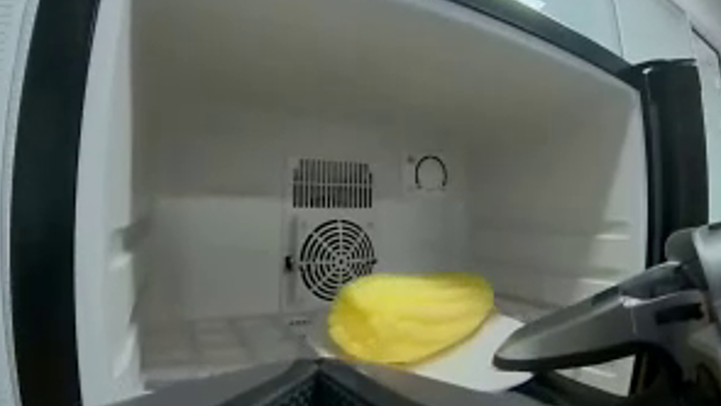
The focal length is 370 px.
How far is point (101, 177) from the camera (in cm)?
10.5
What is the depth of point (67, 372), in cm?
9.5
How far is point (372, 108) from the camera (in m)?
0.320
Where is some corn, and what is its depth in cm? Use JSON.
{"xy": [402, 321], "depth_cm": 19.8}
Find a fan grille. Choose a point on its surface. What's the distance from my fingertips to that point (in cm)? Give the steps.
Where the fingertips would meet: pixel (342, 353), depth ≈ 11.0 cm
Fan grille: pixel (336, 255), depth ≈ 35.9 cm
Ahead = object depth - fingertip depth = 35.9 - 11.0 = 24.9 cm
Right of the fingertips ≈ 1.0 cm
Down from the fingertips ≈ 1.8 cm
Total distance = sqrt(ahead^2 + right^2 + down^2) = sqrt(24.9^2 + 1.0^2 + 1.8^2) = 25.0 cm
